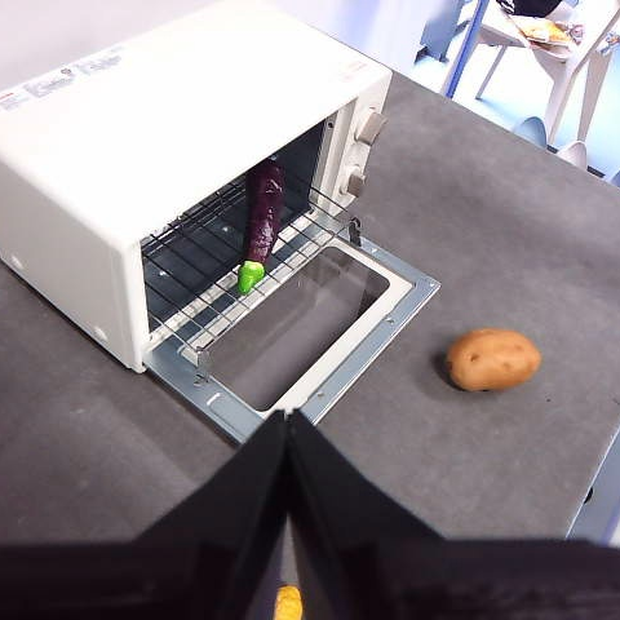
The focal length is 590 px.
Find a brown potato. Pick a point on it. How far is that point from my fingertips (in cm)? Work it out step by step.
Where the fingertips would meet: pixel (291, 451), depth ~ 12.3 cm
Brown potato: pixel (492, 358), depth ~ 58.3 cm
Forward = object depth - fingertip depth = 58.3 - 12.3 = 46.0 cm
Right of the fingertips ~ 20.3 cm
Down from the fingertips ~ 1.8 cm
Distance = sqrt(forward**2 + right**2 + down**2) = sqrt(46.0**2 + 20.3**2 + 1.8**2) = 50.3 cm
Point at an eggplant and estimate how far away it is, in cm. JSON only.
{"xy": [261, 224], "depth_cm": 56.8}
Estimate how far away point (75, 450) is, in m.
0.526
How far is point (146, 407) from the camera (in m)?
0.561
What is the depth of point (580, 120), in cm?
213.0
